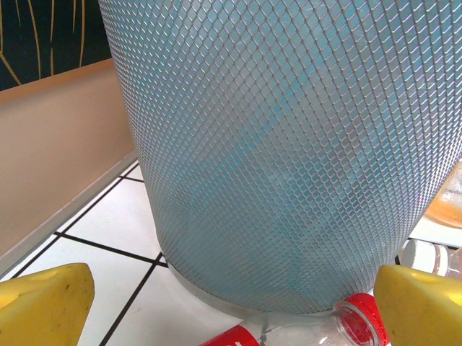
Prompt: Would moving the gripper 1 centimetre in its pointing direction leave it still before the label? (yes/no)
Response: yes

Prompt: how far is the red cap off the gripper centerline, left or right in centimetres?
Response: right: 7.7 centimetres

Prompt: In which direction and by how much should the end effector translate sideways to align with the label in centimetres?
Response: right: 0.3 centimetres

